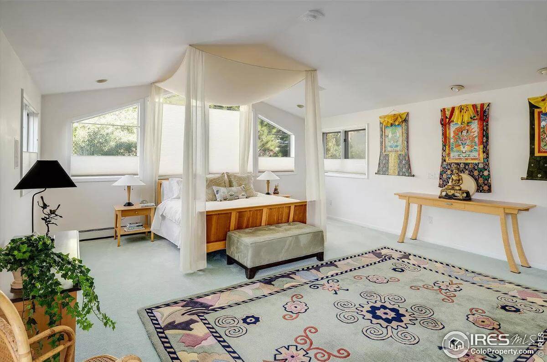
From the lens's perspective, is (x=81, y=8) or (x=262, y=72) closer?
(x=81, y=8)

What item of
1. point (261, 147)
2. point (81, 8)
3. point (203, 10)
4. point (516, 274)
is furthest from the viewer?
point (261, 147)

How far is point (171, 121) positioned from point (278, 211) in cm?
279

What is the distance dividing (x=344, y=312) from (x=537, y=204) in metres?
3.02

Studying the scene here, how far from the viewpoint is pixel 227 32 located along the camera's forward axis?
304 centimetres

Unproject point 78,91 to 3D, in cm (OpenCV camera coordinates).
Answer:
(-301, -138, 475)

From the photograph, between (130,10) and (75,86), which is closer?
(130,10)

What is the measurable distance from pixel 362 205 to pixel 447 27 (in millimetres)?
3845

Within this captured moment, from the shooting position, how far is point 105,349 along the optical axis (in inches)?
84.4

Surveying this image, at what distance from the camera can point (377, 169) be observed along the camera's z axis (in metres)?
5.82

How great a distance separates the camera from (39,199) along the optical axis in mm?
4367

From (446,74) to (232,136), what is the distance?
3897mm

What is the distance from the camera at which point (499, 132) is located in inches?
163

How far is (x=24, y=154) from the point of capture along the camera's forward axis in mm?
3092

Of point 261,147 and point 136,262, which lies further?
point 261,147

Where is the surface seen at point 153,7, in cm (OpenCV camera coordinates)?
(-89, -129, 228)

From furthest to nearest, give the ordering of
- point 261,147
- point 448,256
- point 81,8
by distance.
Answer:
point 261,147
point 448,256
point 81,8

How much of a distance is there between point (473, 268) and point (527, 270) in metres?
0.63

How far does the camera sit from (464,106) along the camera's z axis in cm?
441

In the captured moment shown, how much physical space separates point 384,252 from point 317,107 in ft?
7.46

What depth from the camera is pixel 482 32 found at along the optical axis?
2.82m

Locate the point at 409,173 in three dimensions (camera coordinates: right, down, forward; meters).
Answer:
(2.31, -0.14, 5.23)

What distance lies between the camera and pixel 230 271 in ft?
12.0
